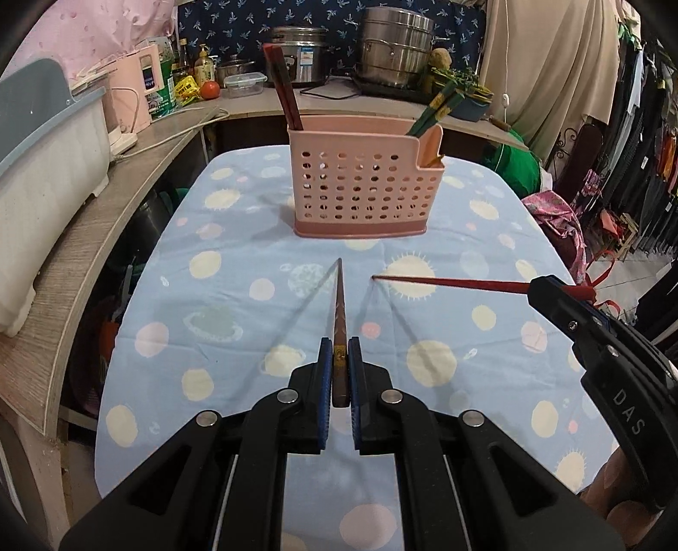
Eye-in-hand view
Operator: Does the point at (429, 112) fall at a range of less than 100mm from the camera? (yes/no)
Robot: no
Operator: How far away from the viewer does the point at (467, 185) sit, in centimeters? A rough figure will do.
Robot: That's 47cm.
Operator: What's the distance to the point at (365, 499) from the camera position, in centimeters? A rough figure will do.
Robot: Looks like 16cm.
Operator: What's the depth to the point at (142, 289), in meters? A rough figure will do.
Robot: Roughly 0.27m.
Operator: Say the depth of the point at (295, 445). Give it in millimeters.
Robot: Roughly 65mm.
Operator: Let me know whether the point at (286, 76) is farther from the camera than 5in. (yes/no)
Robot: yes
